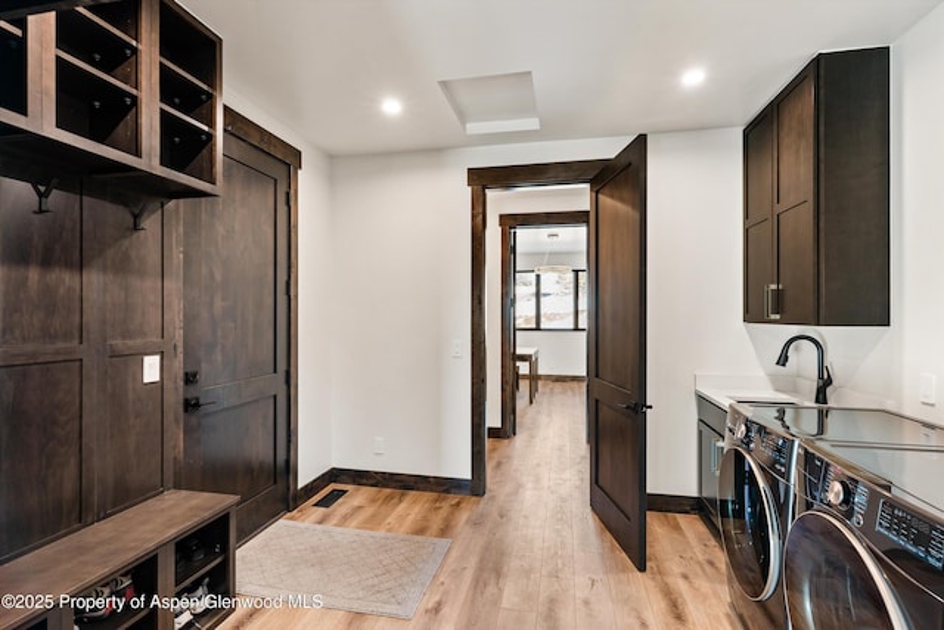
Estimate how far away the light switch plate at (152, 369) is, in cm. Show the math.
Endpoints: (151, 355), (151, 383)
Actual span ≈ 12.5 cm
Span in the image = 383 − 355 = 28 px
Focal length ≈ 460 px
Distance = focal length × actual span ÷ span in the image = 460 × 12.5 ÷ 28 = 205.4 cm
